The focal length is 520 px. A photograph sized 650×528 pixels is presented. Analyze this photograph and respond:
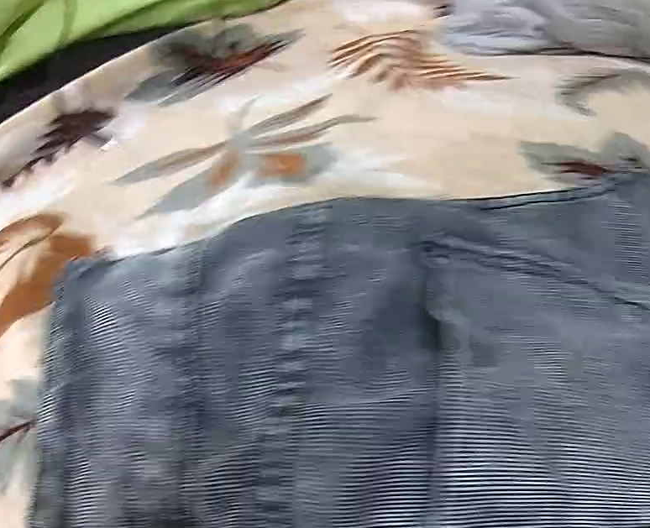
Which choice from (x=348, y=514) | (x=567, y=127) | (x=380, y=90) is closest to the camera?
(x=348, y=514)

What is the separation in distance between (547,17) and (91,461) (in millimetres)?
518

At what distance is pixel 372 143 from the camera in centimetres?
33.2

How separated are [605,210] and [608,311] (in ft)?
0.230

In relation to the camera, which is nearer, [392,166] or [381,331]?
[381,331]

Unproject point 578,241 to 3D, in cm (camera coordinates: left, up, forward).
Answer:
(-11.4, 1.5, 21.5)

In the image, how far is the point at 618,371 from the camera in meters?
0.161

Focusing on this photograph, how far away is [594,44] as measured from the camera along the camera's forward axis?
44.5 cm

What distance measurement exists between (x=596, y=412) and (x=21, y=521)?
0.230 metres

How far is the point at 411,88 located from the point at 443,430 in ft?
1.045

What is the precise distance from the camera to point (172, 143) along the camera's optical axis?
1.253ft

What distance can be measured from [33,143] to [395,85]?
312 mm

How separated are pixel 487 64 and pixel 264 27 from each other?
0.771 ft

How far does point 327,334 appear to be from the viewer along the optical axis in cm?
16.6

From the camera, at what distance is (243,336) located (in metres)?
0.170

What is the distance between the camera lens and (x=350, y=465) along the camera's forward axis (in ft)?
0.468

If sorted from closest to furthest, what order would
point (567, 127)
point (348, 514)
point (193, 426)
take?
point (348, 514) → point (193, 426) → point (567, 127)

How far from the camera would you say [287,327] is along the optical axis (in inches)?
6.67

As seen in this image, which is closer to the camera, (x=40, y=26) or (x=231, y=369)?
(x=231, y=369)

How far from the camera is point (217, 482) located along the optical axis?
0.146 metres

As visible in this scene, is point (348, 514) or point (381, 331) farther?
point (381, 331)

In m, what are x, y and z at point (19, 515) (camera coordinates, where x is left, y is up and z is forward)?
(0.133, -0.100, 0.173)

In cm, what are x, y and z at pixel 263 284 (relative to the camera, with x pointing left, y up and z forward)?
(2.1, -0.7, 17.9)
